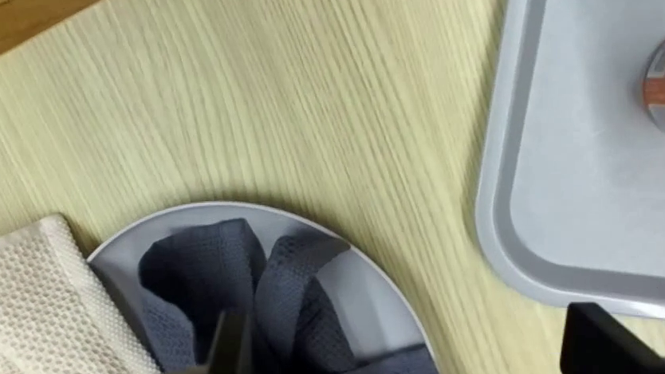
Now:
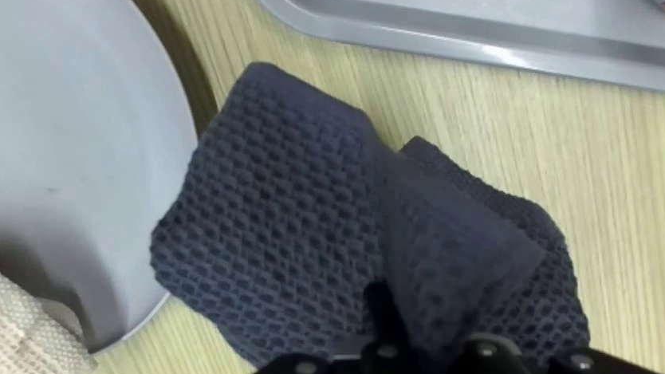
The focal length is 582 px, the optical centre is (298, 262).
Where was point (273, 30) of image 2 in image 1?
[506, 291]
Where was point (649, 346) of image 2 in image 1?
out of view
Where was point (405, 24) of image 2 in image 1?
[638, 292]
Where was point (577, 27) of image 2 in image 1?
out of view
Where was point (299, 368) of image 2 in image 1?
on the gripper
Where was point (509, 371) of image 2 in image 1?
on the gripper
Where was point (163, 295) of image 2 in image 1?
out of view
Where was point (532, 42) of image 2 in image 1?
out of view
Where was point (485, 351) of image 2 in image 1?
on the gripper
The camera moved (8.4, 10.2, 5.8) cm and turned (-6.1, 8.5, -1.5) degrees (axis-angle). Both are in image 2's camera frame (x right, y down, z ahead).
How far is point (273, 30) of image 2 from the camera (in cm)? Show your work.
Same point in image 1: (506, 291)
Lens distortion: small
With the camera's turn undone = (506, 291) rotated by (6.1, -8.5, 1.5) degrees = (413, 233)
Parallax in y = 233 - 30 = 203 px
Pixels from centre = 233 - 262 = -29 px
Depth = (focal length × move down - pixels from centre × move ahead) / parallax = (582 × 10.2 - (-29) × 5.8) / 203 = (5936.4 - (-168.2)) / 203 = 6104.6 / 203 = 30.1 cm
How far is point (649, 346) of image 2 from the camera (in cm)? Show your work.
Same point in image 1: out of view, so can't triangulate
Depth by eye ≈ 35.4 cm
